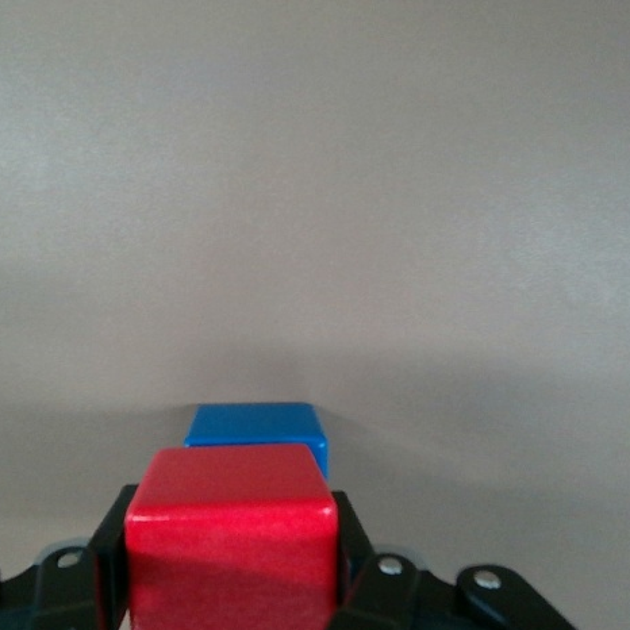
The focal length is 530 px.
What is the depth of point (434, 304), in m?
0.222
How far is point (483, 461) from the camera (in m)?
0.230
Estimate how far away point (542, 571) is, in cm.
23.7
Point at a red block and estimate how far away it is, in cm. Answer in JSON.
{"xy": [229, 542], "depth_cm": 12.2}
